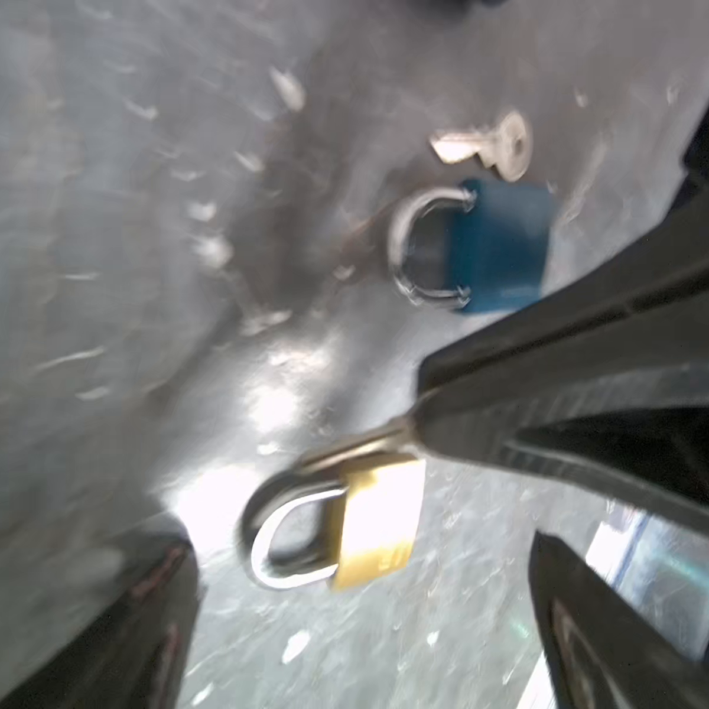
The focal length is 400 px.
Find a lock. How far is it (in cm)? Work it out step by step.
Position in the image: (370, 491)
Opposite edges: (242, 547), (420, 505)
Size in the image = √((420 - 242)² + (547 - 505)²) = 183 px
True size ≈ 5.4 cm
Distance = focal length × true size / size in the image = 400 × 5.4 / 183 = 11.8 cm
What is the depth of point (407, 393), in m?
0.128
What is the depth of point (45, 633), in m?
0.082
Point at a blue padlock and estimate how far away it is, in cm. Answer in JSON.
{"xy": [504, 215], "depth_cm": 11.6}
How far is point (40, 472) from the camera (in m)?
0.075
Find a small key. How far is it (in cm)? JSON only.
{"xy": [504, 143], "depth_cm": 12.8}
